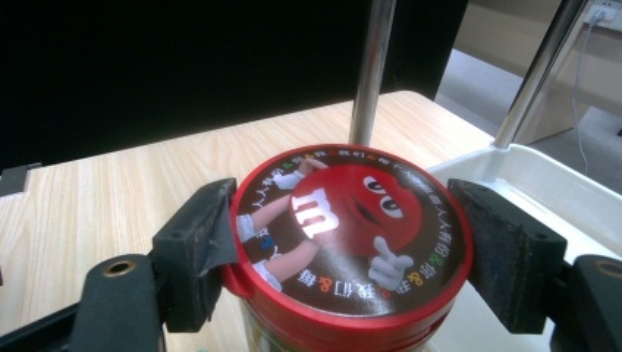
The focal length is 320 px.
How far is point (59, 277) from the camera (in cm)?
24.3
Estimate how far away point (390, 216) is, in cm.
8.4
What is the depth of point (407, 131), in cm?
42.7
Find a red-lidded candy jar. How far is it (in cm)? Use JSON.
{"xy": [351, 220], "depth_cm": 8.2}
